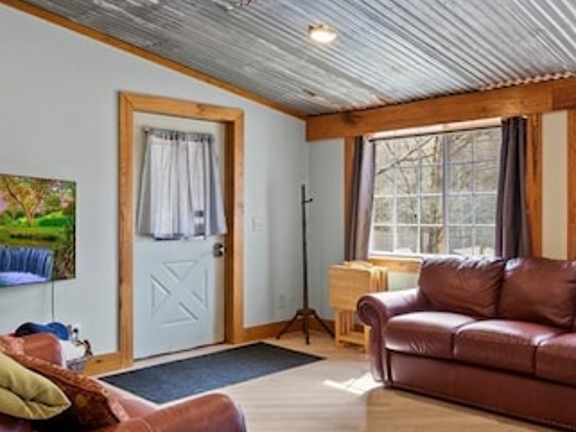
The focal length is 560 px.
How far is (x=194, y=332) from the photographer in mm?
5256

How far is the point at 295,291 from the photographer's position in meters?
5.85

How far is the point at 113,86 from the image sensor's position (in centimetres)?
465

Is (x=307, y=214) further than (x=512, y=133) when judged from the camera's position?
Yes

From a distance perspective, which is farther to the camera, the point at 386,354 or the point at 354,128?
the point at 354,128

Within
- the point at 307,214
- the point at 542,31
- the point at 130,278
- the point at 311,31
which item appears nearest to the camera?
the point at 542,31

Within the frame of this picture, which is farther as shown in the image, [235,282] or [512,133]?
[235,282]

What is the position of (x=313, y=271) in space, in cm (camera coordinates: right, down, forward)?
(29, 58, 590)

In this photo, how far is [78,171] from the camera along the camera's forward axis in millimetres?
4503

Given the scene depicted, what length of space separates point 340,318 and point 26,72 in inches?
124

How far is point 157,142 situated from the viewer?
4.93 meters

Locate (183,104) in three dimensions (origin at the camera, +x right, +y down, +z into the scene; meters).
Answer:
(-0.86, -0.96, 5.00)

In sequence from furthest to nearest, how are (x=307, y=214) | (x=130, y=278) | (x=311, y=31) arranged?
(x=307, y=214), (x=130, y=278), (x=311, y=31)

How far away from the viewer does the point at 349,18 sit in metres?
3.52

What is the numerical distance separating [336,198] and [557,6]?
10.0 feet

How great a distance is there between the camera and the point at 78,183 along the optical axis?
14.8 feet

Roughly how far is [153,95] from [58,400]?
3.61 meters

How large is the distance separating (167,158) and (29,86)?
114cm

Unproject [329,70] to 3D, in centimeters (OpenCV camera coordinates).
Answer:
(35, -117, 447)

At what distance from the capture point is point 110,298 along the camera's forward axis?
15.3ft

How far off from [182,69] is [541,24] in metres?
3.02

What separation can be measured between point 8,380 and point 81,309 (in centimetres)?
317

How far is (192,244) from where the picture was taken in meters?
5.25
